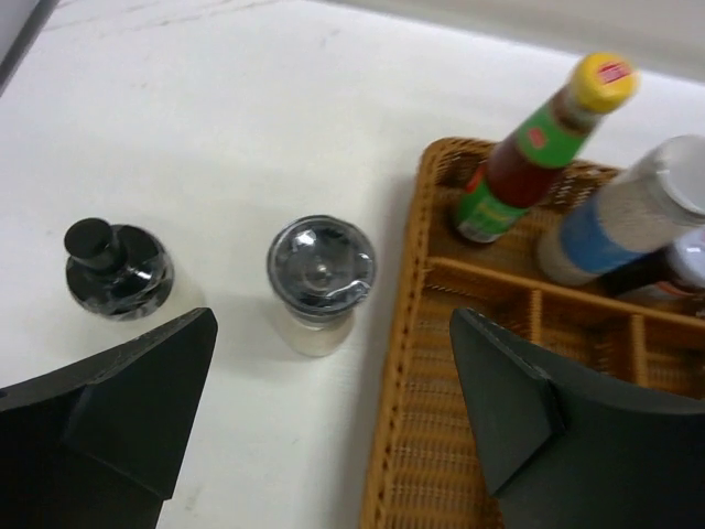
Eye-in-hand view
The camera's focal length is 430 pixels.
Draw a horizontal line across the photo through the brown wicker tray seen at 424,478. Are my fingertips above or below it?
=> The fingertips appear above the brown wicker tray seen at 424,478 in the photo.
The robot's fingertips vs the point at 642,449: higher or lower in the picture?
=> The robot's fingertips are higher in the picture.
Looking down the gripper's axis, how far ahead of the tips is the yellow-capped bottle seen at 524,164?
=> 15.6 cm forward.
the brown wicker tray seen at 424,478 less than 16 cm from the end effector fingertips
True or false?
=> false
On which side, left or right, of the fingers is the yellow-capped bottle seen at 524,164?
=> Right, no doubt.
